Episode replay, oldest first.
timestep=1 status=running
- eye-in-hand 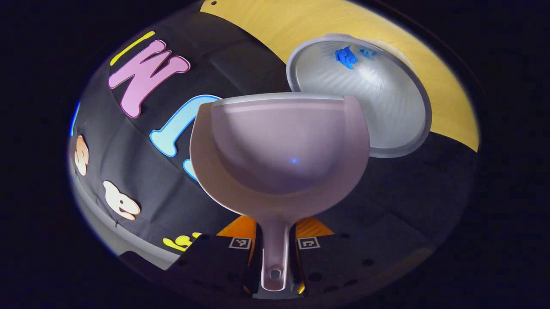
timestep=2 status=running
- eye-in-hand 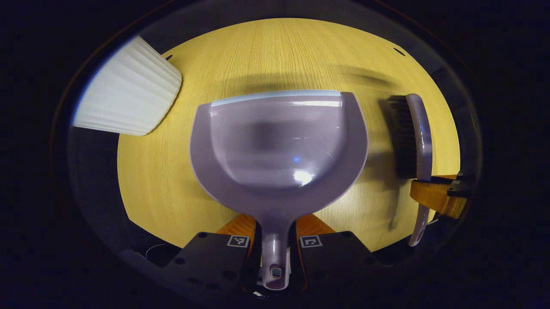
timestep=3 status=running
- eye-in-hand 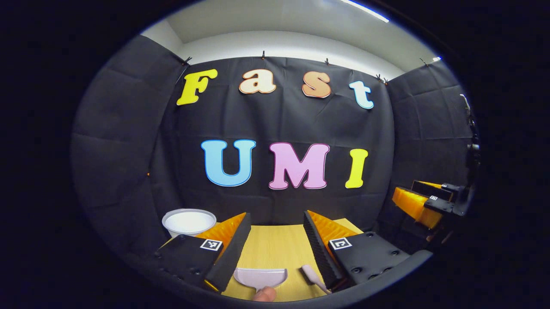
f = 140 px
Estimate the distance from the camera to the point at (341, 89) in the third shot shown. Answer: 20.2 inches.
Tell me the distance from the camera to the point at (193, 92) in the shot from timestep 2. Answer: 7.5 inches.
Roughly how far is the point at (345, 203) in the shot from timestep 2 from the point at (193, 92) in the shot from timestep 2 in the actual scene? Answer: 12.3 inches.
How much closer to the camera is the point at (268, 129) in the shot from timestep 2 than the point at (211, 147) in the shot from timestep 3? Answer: 13.9 inches.
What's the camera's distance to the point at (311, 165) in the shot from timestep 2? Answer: 6.0 inches.
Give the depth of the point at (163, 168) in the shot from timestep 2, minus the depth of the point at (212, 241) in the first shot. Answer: 5.0 inches.
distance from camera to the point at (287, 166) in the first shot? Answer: 5.5 inches.
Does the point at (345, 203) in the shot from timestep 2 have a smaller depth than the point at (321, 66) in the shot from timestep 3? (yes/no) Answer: Yes.
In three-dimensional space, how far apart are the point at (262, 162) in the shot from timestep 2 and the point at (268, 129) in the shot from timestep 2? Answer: 1.7 inches.
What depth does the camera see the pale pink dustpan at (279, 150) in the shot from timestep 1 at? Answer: 5.5 inches.
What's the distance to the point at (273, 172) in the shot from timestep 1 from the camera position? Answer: 5.5 inches.
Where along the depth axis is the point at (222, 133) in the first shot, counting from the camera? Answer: 5.7 inches.
